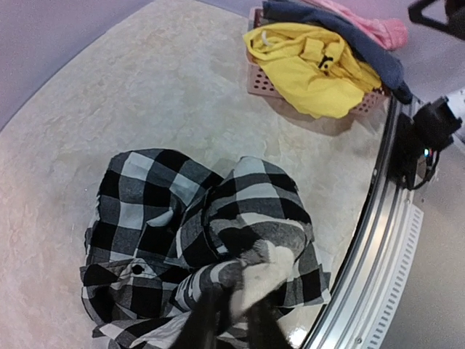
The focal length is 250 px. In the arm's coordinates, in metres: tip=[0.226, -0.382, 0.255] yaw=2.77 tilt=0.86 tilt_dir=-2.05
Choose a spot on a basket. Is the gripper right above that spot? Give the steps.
Basket: pixel (259, 83)
Going straight down, the gripper lands at: (208, 281)
Gap right in the picture ≈ 0.078 m
Gap up in the picture ≈ 0.331 m
Picture right, in the arm's axes = (cos(yaw), sin(yaw)) = (cos(2.77), sin(2.77)) = (-0.932, 0.363)
Picture up, in the arm's axes = (-sin(yaw), cos(yaw)) = (-0.363, -0.932)
Move = gap right · picture right + gap up · picture up = 0.078 · (-0.932, 0.363) + 0.331 · (-0.363, -0.932) = (-0.193, -0.280) m
New position = tip + move = (0.226, -0.382) + (-0.193, -0.280) = (0.033, -0.662) m
Length of the move = √((-0.193)² + (-0.280)²) = 0.340 m
Lined up (within 0.02 m)? 0.340 ≥ 0.02, so no
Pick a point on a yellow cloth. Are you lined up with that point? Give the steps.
Yellow cloth: pixel (289, 51)
Going straight down, the gripper lands at: (208, 281)
Gap right in the picture ≈ 0.108 m
Gap up in the picture ≈ 0.328 m
Picture right, in the arm's axes = (cos(yaw), sin(yaw)) = (cos(2.77), sin(2.77)) = (-0.932, 0.363)
Picture up, in the arm's axes = (-sin(yaw), cos(yaw)) = (-0.363, -0.932)
Move = gap right · picture right + gap up · picture up = 0.108 · (-0.932, 0.363) + 0.328 · (-0.363, -0.932) = (-0.220, -0.266) m
New position = tip + move = (0.226, -0.382) + (-0.220, -0.266) = (0.006, -0.648) m
Length of the move = √((-0.220)² + (-0.266)²) = 0.345 m
Lined up (within 0.02 m)? 0.345 ≥ 0.02, so no
